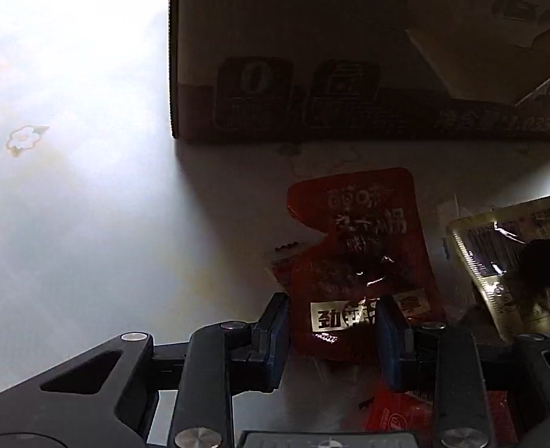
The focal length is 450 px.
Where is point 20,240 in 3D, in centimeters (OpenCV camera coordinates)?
(-11.3, 0.8, 17.8)

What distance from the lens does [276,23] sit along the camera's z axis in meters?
0.178

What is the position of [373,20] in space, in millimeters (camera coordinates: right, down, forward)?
(42, -90, 183)

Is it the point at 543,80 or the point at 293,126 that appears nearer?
the point at 543,80

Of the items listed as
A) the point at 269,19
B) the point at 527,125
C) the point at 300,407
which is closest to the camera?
the point at 300,407

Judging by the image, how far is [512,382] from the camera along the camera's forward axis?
0.277ft

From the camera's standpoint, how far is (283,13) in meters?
0.175

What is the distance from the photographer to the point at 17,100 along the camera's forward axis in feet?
0.771

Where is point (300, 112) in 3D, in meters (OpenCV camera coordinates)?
(0.012, -0.055, 0.220)

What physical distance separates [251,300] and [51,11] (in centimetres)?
30.2

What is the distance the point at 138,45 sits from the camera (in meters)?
0.285

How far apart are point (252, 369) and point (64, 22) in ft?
1.040

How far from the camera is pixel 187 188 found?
0.685 ft

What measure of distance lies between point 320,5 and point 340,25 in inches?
0.57

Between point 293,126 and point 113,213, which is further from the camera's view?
point 293,126

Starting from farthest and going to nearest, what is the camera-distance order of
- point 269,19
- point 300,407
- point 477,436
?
point 269,19 → point 300,407 → point 477,436

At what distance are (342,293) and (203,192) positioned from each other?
83 mm

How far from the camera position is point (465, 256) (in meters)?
0.156

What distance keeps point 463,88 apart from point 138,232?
14.8 centimetres

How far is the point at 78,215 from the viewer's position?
19.1 centimetres

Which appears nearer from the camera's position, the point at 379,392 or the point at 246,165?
the point at 379,392

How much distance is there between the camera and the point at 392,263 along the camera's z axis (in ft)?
0.571

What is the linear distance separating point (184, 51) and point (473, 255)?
5.64 inches
